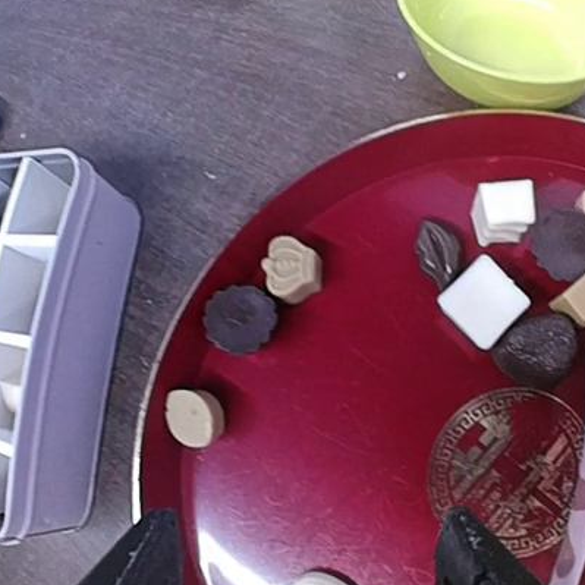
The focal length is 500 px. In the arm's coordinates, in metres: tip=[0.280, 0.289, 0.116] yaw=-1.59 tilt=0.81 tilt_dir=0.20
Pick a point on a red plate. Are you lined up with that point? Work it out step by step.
Red plate: pixel (311, 483)
Going straight down, the gripper lands at: (362, 492)
Gap right in the image ≈ -0.020 m
Gap up in the image ≈ 0.004 m
Image right, in the arm's axes = (cos(yaw), sin(yaw)) = (cos(-1.59), sin(-1.59)) = (-0.019, -1.000)
Image up, in the arm's axes = (-sin(yaw), cos(yaw)) = (1.000, -0.019)
Move = gap right × image right + gap up × image up = -0.020 × (-0.019, -1.000) + 0.004 × (1.000, -0.019) = (0.004, 0.020) m
New position = tip + move = (0.280, 0.289) + (0.004, 0.020) = (0.284, 0.309) m
Length of the move = √(0.004² + 0.020²) = 0.02040 m
Lined up (within 0.02 m)? 0.02040 ≥ 0.02, so no
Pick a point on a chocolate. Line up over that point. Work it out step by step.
Chocolate: pixel (239, 321)
Going straight down, the gripper lands at: (362, 492)
Gap right in the image ≈ -0.044 m
Gap up in the image ≈ 0.069 m
Image right, in the arm's axes = (cos(yaw), sin(yaw)) = (cos(-1.59), sin(-1.59)) = (-0.019, -1.000)
Image up, in the arm's axes = (-sin(yaw), cos(yaw)) = (1.000, -0.019)
Move = gap right × image right + gap up × image up = -0.044 × (-0.019, -1.000) + 0.069 × (1.000, -0.019) = (0.070, 0.043) m
New position = tip + move = (0.280, 0.289) + (0.070, 0.043) = (0.350, 0.332) m
Length of the move = √(0.070² + 0.043²) = 0.082 m
Already lined up (within 0.02 m)? 0.082 ≥ 0.02, so no
